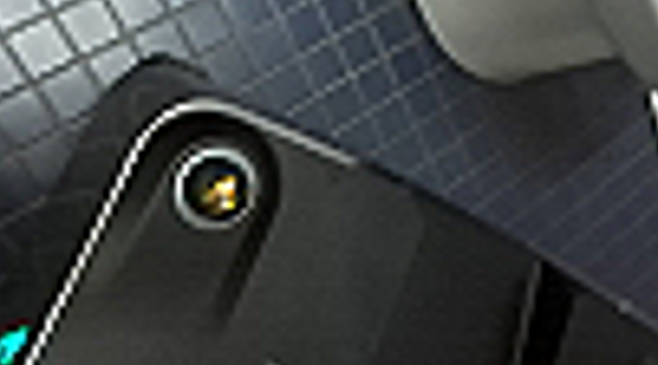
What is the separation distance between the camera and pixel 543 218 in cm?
91.5

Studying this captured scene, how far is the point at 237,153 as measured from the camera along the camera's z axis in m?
0.383

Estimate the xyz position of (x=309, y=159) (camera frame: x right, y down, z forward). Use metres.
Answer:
(-0.014, -0.017, 0.419)

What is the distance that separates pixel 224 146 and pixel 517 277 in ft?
1.129

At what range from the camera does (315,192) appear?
0.424 m

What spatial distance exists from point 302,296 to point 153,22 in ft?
1.227

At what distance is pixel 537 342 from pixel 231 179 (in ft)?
1.182

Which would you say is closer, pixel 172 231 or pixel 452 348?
pixel 172 231

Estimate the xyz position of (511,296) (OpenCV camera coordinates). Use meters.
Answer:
(0.180, 0.112, 0.571)

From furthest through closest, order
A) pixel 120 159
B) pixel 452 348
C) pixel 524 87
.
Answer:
pixel 524 87 → pixel 452 348 → pixel 120 159

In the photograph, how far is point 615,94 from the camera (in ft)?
3.069

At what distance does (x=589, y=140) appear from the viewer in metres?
0.928

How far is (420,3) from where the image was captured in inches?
29.77

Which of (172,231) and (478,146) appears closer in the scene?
(172,231)

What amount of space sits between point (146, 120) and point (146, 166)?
0.105 feet

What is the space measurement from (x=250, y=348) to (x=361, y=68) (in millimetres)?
436

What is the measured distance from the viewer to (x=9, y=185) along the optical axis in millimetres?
605

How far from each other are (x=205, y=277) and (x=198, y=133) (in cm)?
9.4

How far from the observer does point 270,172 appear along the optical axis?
0.405m

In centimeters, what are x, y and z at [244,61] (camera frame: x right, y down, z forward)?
(-9.8, -14.1, 68.3)

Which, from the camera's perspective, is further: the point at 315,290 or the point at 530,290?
the point at 530,290

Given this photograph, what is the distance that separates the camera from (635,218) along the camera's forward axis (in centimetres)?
100.3

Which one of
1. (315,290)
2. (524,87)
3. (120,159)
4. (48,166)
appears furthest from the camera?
(524,87)
